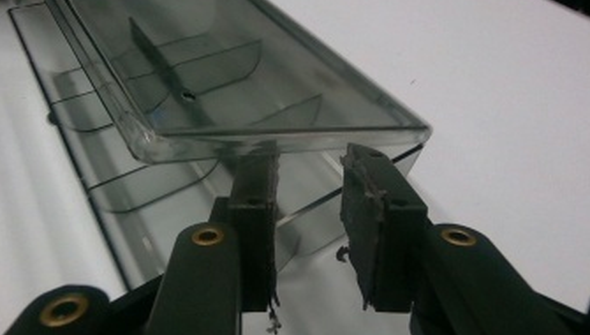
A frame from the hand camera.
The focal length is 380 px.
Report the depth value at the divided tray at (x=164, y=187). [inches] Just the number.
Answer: 7.0
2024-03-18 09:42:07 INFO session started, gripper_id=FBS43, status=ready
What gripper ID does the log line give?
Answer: FBS43
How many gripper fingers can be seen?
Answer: Two
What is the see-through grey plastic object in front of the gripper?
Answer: It is a clear plastic box with dividers inside and a lid.
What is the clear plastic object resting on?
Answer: It is resting on a plain white surface.
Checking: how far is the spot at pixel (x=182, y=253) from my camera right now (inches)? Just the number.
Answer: 2.6
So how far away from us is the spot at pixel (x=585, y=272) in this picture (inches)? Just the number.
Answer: 7.1
